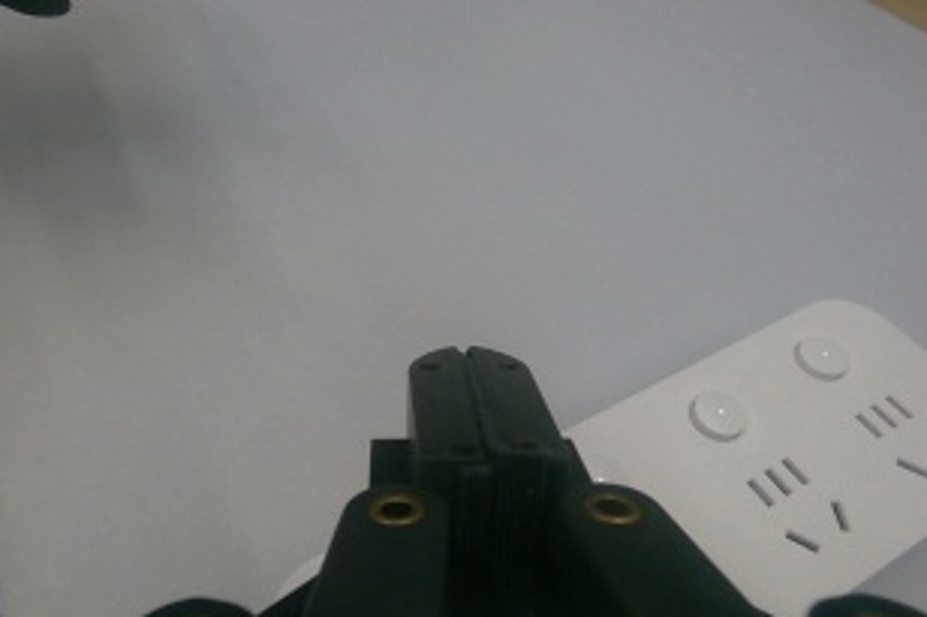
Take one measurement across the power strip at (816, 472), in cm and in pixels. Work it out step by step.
Actual size: about 6.7 cm
Opposite edges: (729, 349), (882, 565)
Size in the image = sqrt((882 - 729)^2 + (565 - 349)^2) = 265 px
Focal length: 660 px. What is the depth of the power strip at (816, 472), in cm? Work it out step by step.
Depth = focal length * actual size / size in the image = 660 * 6.7 / 265 = 16.7 cm
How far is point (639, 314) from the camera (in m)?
0.244
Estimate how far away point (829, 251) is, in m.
0.268
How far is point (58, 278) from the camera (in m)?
0.244
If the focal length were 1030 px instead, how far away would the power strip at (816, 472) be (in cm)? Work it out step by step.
Depth = focal length * actual size / size in the image = 1030 * 6.7 / 265 = 26.0 cm
